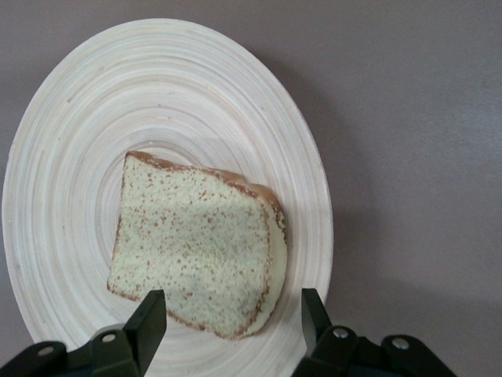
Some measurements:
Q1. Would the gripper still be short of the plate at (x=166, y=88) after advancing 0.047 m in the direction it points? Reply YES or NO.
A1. YES

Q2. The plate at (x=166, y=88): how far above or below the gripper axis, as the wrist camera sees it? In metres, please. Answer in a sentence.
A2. The plate at (x=166, y=88) is 0.128 m up.

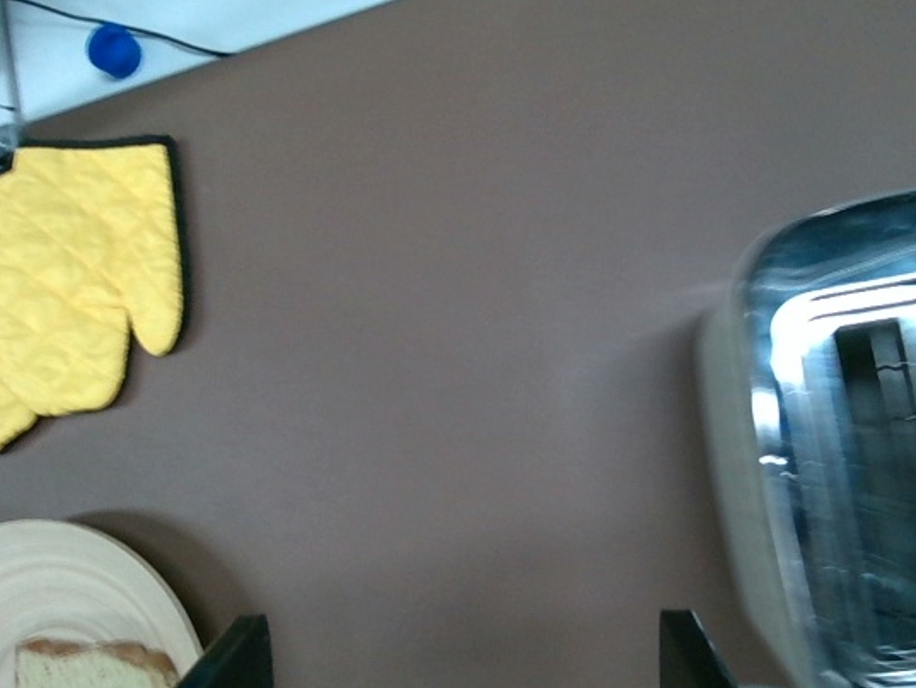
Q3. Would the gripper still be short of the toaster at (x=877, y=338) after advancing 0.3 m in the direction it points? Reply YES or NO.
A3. NO

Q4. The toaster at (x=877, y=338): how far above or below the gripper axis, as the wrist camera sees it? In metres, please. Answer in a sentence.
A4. The toaster at (x=877, y=338) is 0.065 m up.

